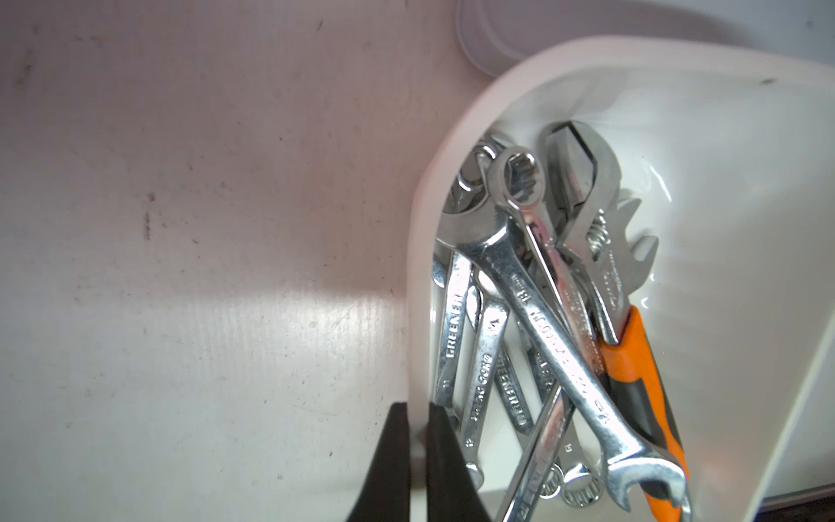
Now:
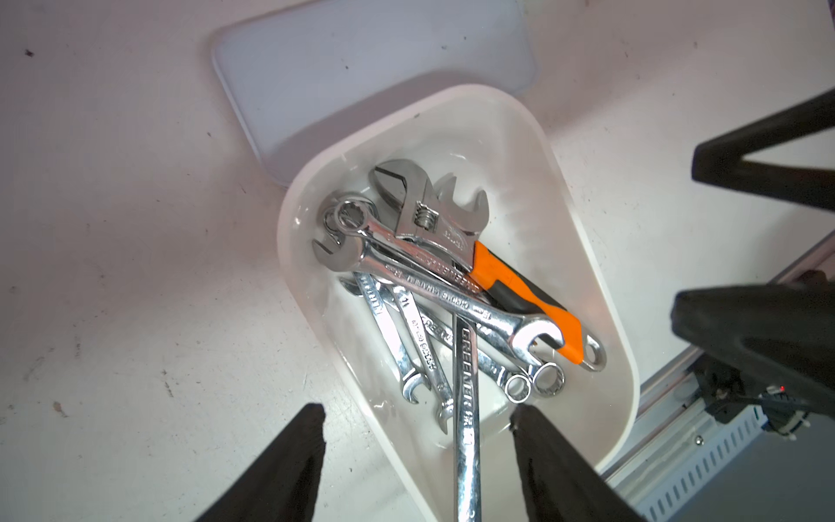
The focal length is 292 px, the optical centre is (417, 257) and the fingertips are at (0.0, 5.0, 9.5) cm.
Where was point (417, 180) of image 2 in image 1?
[609, 178]
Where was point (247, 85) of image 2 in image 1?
out of view
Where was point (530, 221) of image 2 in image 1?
[694, 314]
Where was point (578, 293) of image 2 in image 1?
[714, 449]
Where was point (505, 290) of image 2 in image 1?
[641, 397]
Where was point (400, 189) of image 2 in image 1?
[587, 176]
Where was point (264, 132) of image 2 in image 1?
out of view
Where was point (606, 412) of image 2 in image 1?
out of view
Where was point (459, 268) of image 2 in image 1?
[594, 329]
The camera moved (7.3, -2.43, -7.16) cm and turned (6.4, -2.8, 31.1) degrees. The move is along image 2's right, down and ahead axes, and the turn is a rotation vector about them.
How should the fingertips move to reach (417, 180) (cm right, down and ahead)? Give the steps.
In image 1: (609, 178)
Lens distortion: small
Without the rotation = (609, 178) rotated by (-6.4, 2.8, -31.1) degrees = (561, 119)
Shift in x = 561 - 417 = 144 px
Pixels from centre = 561 - 417 = 144 px
Depth = (focal length * move right - pixels from centre * move ahead) / shift = (292 * 7.3 - 144 * (-7.16)) / 144 = (2131.6 - (-1031.04)) / 144 = 3162.64 / 144 = 22.0 cm
Right of the camera ≈ 0.0 cm
Down from the camera ≈ -5.4 cm
Offset = (right, down, depth) - fingertips = (0.0, -5.4, 22.0) - (0.0, 5.0, 9.5) = (0.0, -10.4, 12.5) cm
Between the fingers? no
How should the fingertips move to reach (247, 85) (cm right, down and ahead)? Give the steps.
In image 1: out of view, so can't triangulate
Depth ≈ 16.9 cm
Right of the camera ≈ -9.9 cm
Down from the camera ≈ -9.3 cm
Offset = (right, down, depth) - fingertips = (-9.9, -9.3, 16.9) - (0.0, 5.0, 9.5) = (-9.9, -14.3, 7.4) cm
Between the fingers? no
